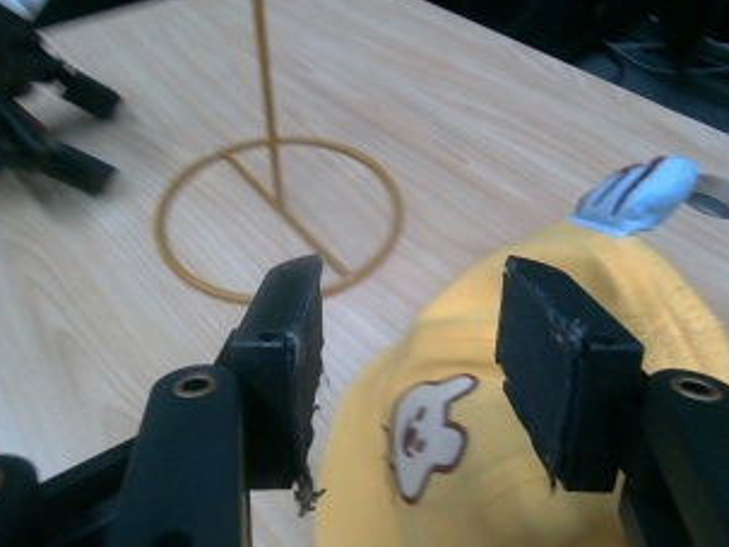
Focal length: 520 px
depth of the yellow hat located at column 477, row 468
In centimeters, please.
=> ~14.2 cm
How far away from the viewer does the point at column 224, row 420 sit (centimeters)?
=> ~6.1 cm
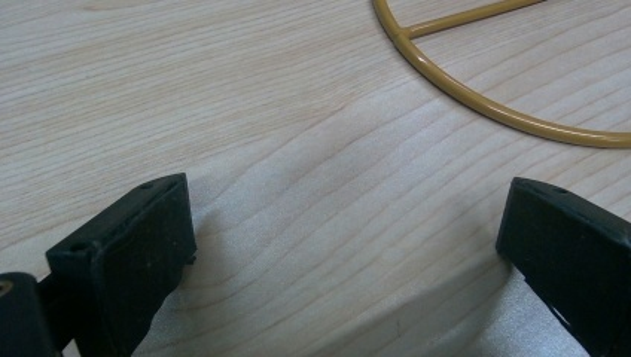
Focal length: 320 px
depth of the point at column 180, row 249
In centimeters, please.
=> ~7.8 cm
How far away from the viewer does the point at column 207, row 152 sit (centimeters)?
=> ~11.2 cm
